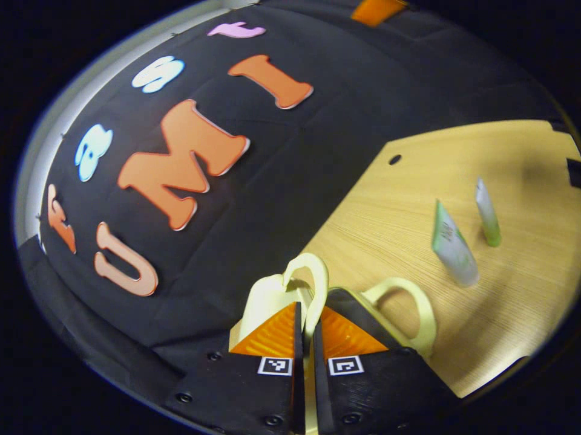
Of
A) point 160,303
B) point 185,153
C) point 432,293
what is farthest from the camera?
point 160,303

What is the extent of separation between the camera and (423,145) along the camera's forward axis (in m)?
0.49

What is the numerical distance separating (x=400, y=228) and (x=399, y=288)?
16.6cm

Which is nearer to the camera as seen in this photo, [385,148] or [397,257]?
[397,257]

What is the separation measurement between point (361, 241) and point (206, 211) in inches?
18.85

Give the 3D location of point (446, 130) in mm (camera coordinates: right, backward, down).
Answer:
(503, -418, -332)

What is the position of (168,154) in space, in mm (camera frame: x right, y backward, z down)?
(-391, -498, -228)

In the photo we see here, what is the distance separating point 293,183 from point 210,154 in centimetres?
29.3

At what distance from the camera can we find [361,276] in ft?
1.32

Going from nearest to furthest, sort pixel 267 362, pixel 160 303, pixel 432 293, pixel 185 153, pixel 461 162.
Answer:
1. pixel 267 362
2. pixel 432 293
3. pixel 461 162
4. pixel 185 153
5. pixel 160 303

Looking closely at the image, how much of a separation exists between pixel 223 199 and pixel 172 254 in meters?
0.29

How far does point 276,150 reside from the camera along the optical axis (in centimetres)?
59.9

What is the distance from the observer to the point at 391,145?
0.67 m

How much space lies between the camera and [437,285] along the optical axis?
23.0 centimetres

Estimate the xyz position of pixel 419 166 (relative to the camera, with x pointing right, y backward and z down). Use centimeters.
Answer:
(37.1, -45.3, -17.2)

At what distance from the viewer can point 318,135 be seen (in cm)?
61.5

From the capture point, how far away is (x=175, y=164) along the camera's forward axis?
0.51 metres

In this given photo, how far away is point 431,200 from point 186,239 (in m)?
0.72

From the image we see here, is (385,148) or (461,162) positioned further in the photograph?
(385,148)

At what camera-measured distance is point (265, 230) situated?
65.5 cm

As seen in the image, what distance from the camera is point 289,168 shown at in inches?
24.58

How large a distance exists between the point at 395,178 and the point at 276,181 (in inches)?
15.04

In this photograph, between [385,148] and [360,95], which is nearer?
[360,95]
